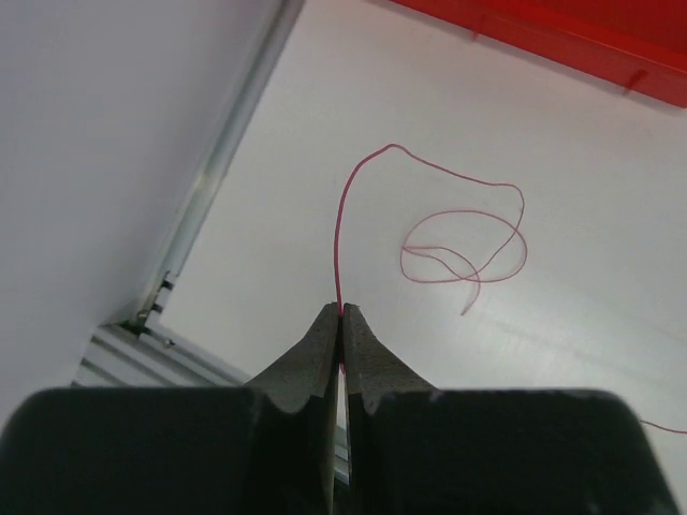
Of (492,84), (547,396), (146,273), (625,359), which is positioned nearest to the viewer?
(547,396)

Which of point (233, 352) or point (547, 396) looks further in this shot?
point (233, 352)

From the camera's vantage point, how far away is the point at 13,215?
0.320 metres

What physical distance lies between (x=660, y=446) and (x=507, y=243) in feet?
0.734

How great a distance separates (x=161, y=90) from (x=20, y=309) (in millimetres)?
235

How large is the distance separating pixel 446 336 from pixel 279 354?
0.170 metres

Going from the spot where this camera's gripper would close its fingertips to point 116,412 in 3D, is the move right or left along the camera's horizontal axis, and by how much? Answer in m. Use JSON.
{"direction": "left", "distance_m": 0.016}

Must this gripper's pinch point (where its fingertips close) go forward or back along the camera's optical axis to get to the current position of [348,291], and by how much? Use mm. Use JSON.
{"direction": "forward", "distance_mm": 276}

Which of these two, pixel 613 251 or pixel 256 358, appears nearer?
pixel 613 251

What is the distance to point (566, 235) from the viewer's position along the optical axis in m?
0.389

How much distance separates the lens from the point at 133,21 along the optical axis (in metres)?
0.337

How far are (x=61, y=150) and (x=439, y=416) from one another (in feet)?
1.294

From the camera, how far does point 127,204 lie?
1.395 ft

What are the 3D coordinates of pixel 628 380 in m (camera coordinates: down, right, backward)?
(0.105, 0.255, -0.376)

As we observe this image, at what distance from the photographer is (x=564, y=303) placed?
0.388 meters

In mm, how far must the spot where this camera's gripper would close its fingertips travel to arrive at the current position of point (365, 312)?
275

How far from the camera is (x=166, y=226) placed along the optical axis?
0.488 m

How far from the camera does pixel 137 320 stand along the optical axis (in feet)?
1.645

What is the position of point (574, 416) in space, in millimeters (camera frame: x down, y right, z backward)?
(11, 17, -31)

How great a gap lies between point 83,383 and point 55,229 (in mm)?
210

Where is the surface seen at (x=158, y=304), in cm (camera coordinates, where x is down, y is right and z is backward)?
(4.6, -21.5, -48.1)

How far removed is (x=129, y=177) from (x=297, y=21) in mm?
238

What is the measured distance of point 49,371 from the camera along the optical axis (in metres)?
0.436

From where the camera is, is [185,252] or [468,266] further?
[185,252]

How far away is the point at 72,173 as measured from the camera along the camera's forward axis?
35.1 cm

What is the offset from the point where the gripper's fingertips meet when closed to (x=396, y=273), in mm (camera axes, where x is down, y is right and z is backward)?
(-8, 52, -267)

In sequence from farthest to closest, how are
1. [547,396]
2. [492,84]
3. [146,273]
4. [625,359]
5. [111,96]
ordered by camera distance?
1. [146,273]
2. [492,84]
3. [625,359]
4. [111,96]
5. [547,396]
